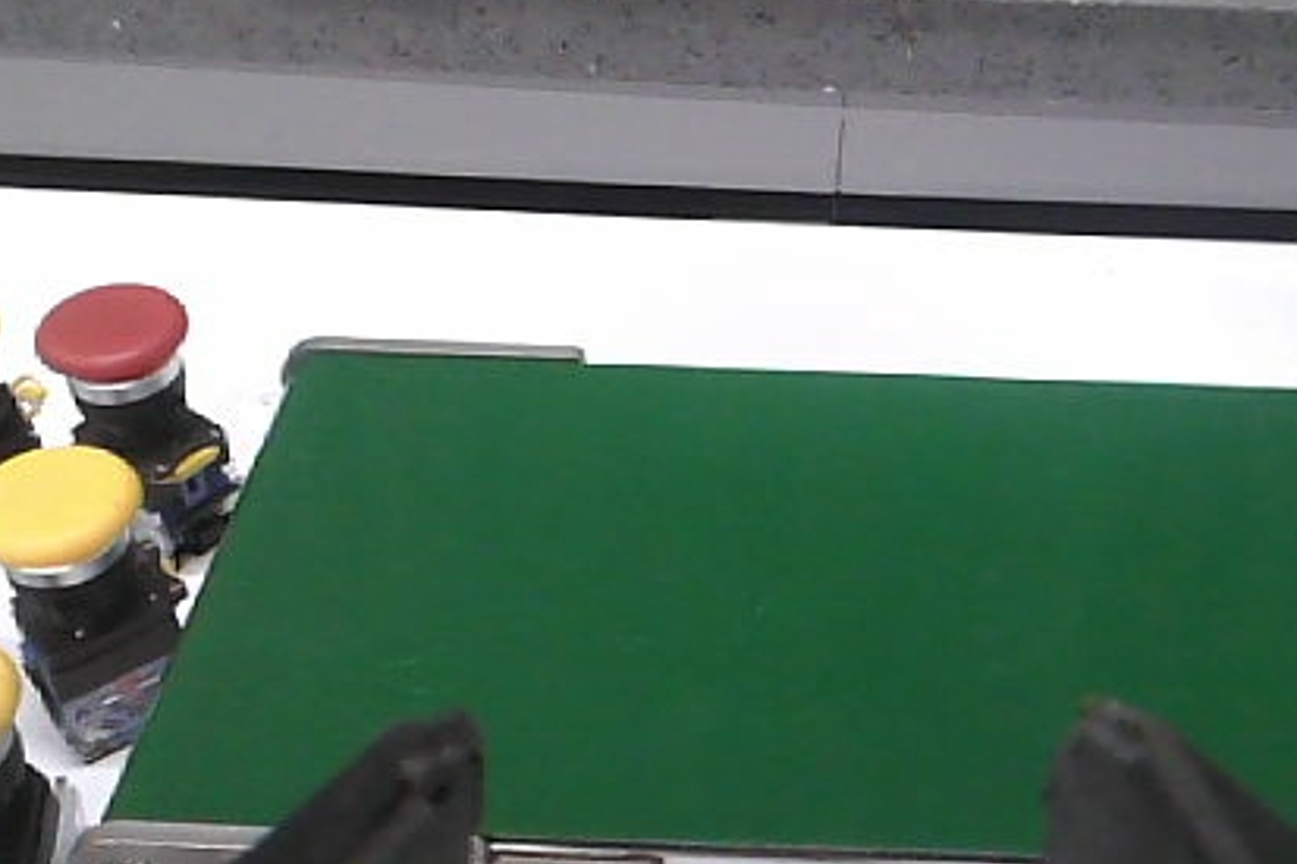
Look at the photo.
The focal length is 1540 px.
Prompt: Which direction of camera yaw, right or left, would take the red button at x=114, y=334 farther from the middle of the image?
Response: right

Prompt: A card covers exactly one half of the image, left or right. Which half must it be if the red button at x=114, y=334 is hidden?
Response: left

